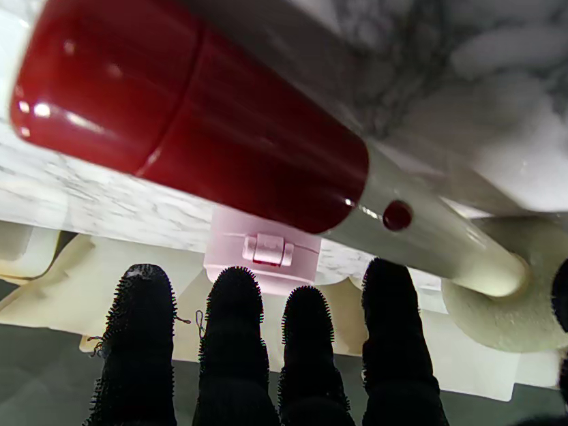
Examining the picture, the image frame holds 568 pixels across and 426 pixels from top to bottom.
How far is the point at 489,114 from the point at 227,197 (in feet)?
0.22

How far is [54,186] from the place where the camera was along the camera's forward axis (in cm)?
25.3

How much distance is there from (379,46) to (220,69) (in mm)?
32

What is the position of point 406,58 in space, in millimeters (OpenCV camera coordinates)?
(25, -32, 75)

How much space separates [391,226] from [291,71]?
0.04 m

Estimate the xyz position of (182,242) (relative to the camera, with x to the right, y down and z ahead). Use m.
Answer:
(-0.115, 0.034, 0.437)

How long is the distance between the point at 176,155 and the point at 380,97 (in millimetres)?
52

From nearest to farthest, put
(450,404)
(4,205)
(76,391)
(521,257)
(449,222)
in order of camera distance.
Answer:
(449,222) < (521,257) < (4,205) < (76,391) < (450,404)

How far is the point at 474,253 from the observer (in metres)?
0.11

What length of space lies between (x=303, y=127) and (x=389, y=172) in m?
0.03

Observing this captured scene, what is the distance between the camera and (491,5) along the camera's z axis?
59mm

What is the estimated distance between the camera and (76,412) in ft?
1.75

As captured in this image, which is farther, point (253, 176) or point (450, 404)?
point (450, 404)

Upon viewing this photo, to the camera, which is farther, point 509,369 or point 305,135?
point 509,369

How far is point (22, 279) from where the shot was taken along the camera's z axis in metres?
0.53

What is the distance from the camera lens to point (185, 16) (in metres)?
0.06

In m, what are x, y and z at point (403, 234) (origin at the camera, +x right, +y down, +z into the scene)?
(0.029, 0.005, 0.089)

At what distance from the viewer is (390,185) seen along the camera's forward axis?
8.9 centimetres

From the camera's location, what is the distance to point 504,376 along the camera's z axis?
2.207ft

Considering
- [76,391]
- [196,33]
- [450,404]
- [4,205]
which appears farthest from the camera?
[450,404]

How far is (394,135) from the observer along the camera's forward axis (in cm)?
10.7

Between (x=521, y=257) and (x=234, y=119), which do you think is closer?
(x=234, y=119)

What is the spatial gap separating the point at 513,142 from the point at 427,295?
0.64m
